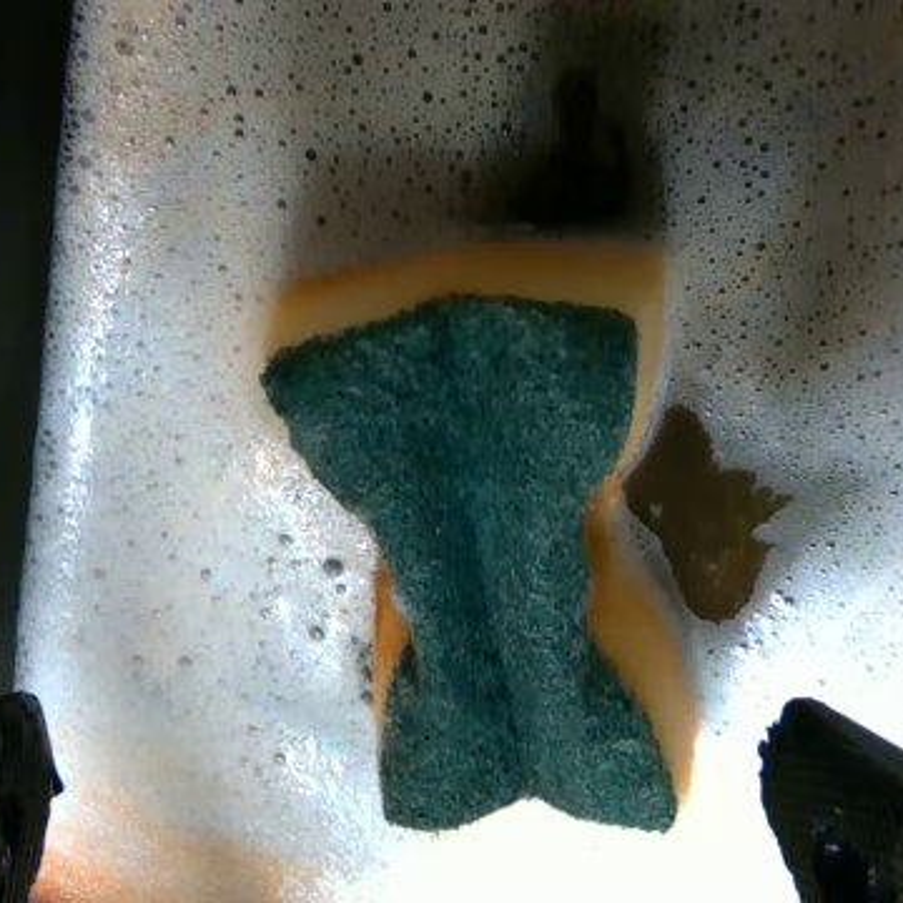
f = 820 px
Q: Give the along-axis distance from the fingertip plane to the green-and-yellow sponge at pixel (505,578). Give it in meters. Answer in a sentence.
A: The remaining forward travel before the fingers are even with the green-and-yellow sponge at pixel (505,578) is 0.013 meters.
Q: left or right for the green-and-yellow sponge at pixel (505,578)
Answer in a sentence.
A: Compared with the jaws, the green-and-yellow sponge at pixel (505,578) is off to the right.
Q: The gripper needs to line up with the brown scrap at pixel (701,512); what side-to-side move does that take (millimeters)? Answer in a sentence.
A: The left-right offset of the brown scrap at pixel (701,512) with respect to the end effector is 48 millimeters to the right.
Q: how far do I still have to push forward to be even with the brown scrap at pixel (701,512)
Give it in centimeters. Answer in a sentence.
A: Ignoring sideways offset, the brown scrap at pixel (701,512) is ahead of the fingertips along the gripper's axis by 4.2 centimeters.
